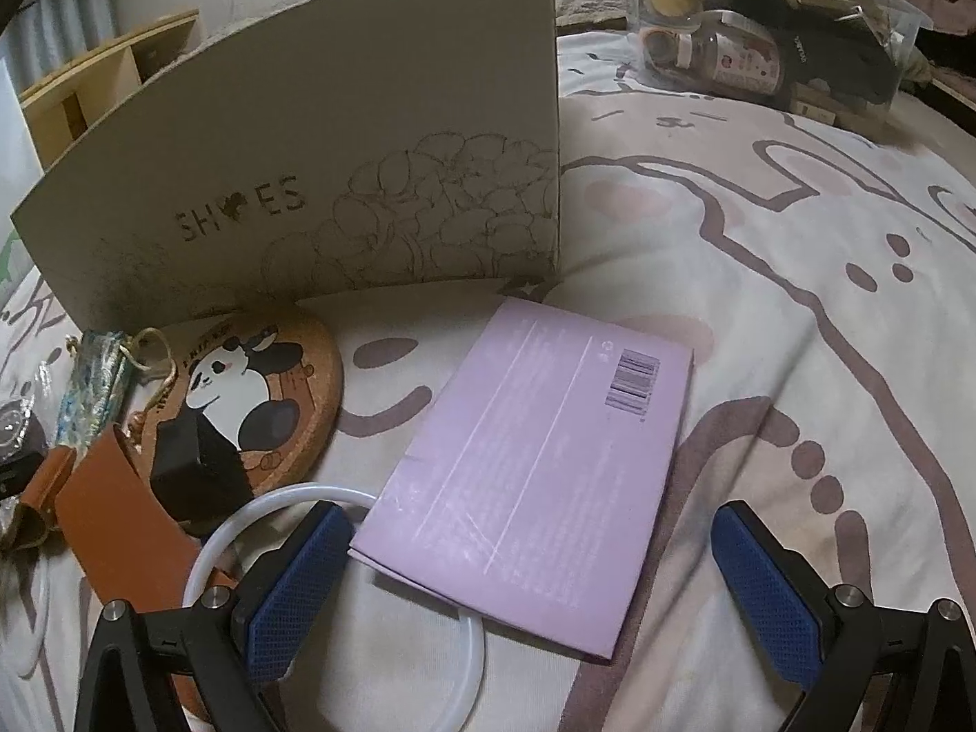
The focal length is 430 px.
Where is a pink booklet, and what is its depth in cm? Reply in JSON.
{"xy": [520, 504], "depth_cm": 10.0}
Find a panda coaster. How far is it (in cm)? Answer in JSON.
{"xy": [244, 423], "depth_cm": 11.7}
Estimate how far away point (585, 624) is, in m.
0.081
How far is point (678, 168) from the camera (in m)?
0.221
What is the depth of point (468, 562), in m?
0.090
